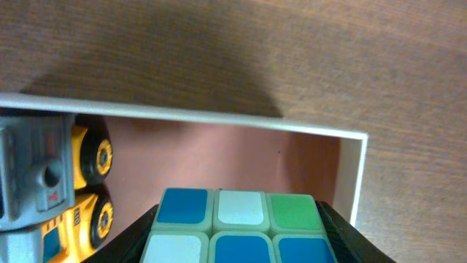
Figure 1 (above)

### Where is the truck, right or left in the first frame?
Left

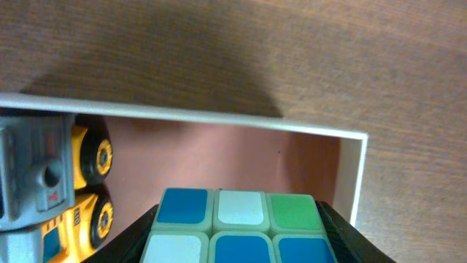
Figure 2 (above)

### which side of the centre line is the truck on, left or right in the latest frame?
Left

